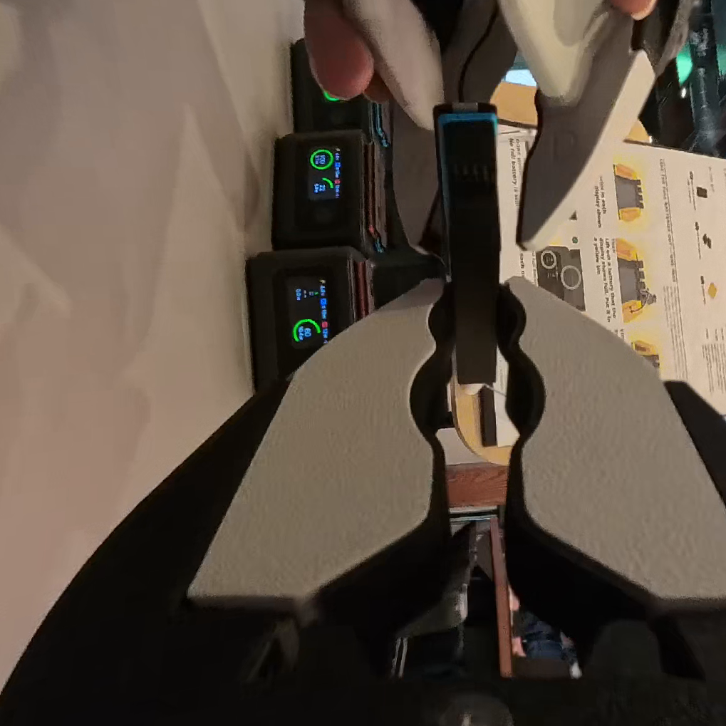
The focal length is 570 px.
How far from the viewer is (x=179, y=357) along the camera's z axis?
22.1 centimetres

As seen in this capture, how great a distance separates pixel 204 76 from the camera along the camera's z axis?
0.251 metres

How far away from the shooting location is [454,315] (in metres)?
0.121

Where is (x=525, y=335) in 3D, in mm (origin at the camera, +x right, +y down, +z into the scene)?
(31, -5, 102)

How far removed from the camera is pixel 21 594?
0.150 meters

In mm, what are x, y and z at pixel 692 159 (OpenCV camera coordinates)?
(356, -219, 543)

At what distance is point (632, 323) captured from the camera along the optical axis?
51.1cm

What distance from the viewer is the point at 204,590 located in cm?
7.1

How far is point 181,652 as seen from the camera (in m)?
0.066

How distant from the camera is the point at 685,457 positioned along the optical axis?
0.074 m

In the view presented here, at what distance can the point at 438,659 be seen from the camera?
2.253 m
